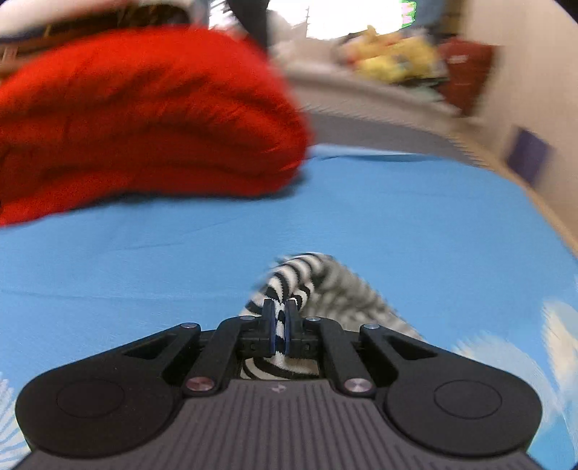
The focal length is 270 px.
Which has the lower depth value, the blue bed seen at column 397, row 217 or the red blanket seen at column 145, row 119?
The red blanket

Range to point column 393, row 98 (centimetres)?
~78.2 cm

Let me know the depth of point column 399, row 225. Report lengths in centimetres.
~40.6 cm

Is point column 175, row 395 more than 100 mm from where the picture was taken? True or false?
False

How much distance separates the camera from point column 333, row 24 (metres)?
~1.206 m

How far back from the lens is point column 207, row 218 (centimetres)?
~36.3 cm

